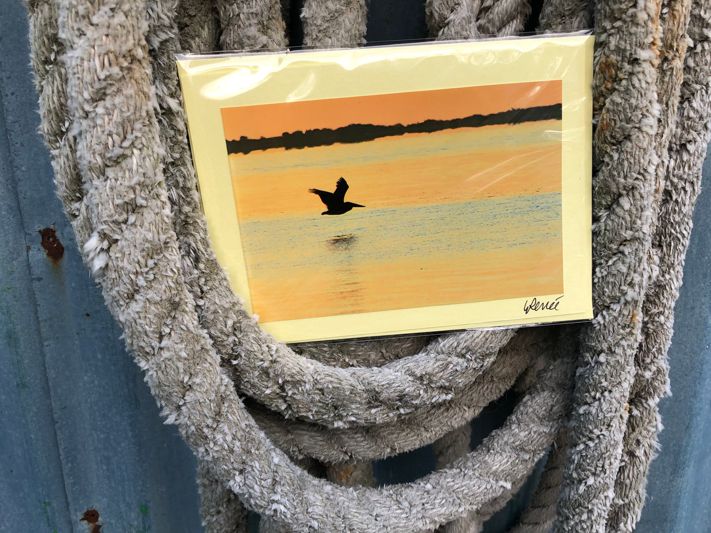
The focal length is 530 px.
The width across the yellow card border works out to 6.8 inches.
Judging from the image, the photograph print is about 5.7 inches long.
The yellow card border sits 8.8 inches from the camera.
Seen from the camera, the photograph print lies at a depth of 9.3 inches.
